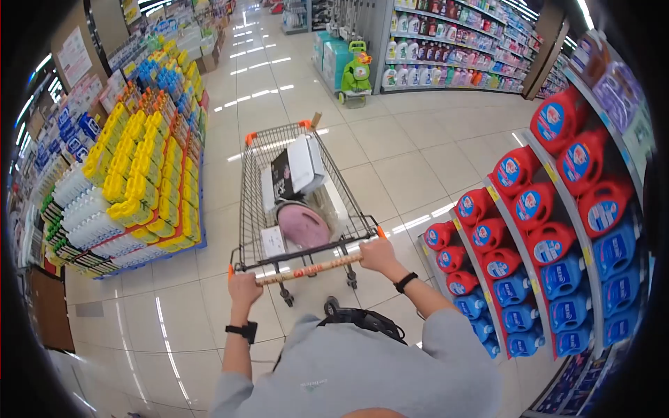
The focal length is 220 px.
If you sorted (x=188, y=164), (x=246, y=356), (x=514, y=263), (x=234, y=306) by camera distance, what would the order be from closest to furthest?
1. (x=246, y=356)
2. (x=234, y=306)
3. (x=514, y=263)
4. (x=188, y=164)

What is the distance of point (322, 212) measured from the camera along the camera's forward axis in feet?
3.59

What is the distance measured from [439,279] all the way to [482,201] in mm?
727

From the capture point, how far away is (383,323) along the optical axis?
19.99 inches

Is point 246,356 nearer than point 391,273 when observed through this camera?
Yes

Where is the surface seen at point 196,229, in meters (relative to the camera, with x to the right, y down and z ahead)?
(-1.106, 0.214, 1.446)

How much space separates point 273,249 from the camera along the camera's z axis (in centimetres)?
103.7

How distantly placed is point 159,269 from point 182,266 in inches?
14.66

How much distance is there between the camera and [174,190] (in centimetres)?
123.7

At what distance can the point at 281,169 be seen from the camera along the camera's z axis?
3.742 ft

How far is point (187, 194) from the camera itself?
4.720 ft

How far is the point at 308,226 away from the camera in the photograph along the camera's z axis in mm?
1091

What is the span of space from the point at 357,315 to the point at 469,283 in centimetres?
103.7

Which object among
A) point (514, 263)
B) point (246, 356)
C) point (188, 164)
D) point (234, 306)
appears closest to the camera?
point (246, 356)

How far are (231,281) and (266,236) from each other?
19.88 inches

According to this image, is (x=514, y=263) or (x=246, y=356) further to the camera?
(x=514, y=263)

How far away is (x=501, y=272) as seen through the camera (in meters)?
0.90

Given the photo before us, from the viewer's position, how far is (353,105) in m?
2.35

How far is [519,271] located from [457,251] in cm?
46.5

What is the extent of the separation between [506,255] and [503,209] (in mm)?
337

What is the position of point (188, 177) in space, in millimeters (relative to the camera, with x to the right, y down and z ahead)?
(-1248, -219, 1511)

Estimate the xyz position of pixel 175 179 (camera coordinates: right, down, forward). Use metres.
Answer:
(-1.183, -0.174, 1.268)
